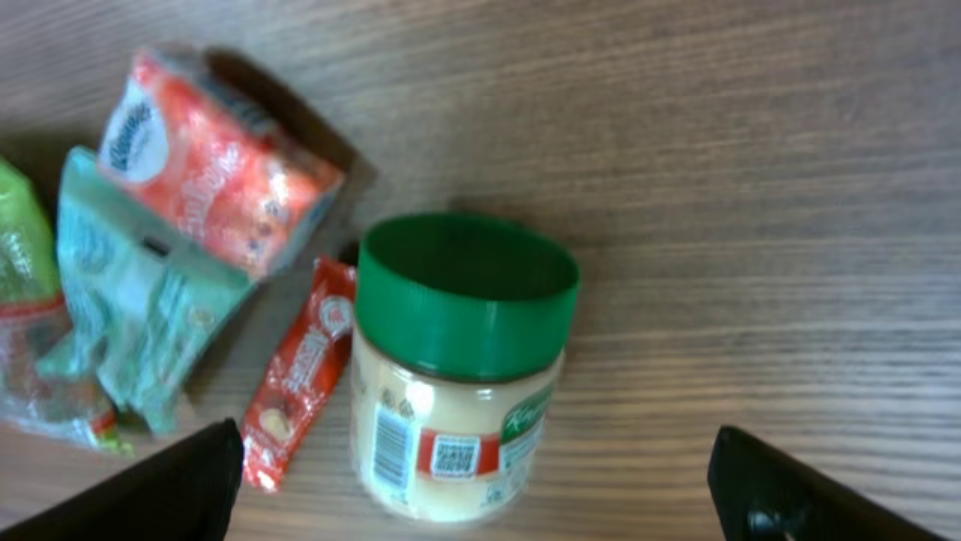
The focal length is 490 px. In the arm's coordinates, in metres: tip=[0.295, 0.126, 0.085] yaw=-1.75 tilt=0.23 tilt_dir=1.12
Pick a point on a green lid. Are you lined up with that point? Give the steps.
Green lid: pixel (469, 283)
Where the gripper would land: (503, 361)
Gap right in the image ≈ -0.010 m
Gap up in the image ≈ 0.017 m
Image right, in the arm's axes = (cos(yaw), sin(yaw)) = (cos(-1.75), sin(-1.75)) = (-0.178, -0.984)
Image up, in the arm's axes = (-sin(yaw), cos(yaw)) = (0.984, -0.178)
Move = gap right × image right + gap up × image up = -0.010 × (-0.178, -0.984) + 0.017 × (0.984, -0.178) = (0.019, 0.007) m
Target = tip + move = (0.295, 0.126) + (0.019, 0.007) = (0.314, 0.133) m
Distance to move = √(0.019² + 0.007²) = 0.02025 m
Lined up (within 0.02 m)? 0.02025 ≥ 0.02, so no
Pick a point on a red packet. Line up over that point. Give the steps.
Red packet: pixel (311, 355)
Where the gripper would land: (503, 361)
Gap right in the image ≈ -0.089 m
Gap up in the image ≈ -0.041 m
Image right, in the arm's axes = (cos(yaw), sin(yaw)) = (cos(-1.75), sin(-1.75)) = (-0.178, -0.984)
Image up, in the arm's axes = (-sin(yaw), cos(yaw)) = (0.984, -0.178)
Move = gap right × image right + gap up × image up = -0.089 × (-0.178, -0.984) + (-0.041) × (0.984, -0.178) = (-0.025, 0.095) m
Target = tip + move = (0.295, 0.126) + (-0.025, 0.095) = (0.270, 0.221) m
Distance to move = √((-0.025)² + 0.095²) = 0.098 m
Lined up already (within 0.02 m)? 0.098 ≥ 0.02, so no
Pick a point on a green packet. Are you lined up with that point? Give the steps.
Green packet: pixel (27, 263)
Where the gripper would land: (503, 361)
Gap right in the image ≈ -0.217 m
Gap up in the image ≈ -0.008 m (measured in the arm's xy plane; from this camera angle, the point appears above the landing spot)
Image right, in the arm's axes = (cos(yaw), sin(yaw)) = (cos(-1.75), sin(-1.75)) = (-0.178, -0.984)
Image up, in the arm's axes = (-sin(yaw), cos(yaw)) = (0.984, -0.178)
Move = gap right × image right + gap up × image up = -0.217 × (-0.178, -0.984) + (-0.008) × (0.984, -0.178) = (0.031, 0.215) m
Target = tip + move = (0.295, 0.126) + (0.031, 0.215) = (0.326, 0.341) m
Distance to move = √(0.031² + 0.215²) = 0.217 m
Lined up (within 0.02 m)? 0.217 ≥ 0.02, so no
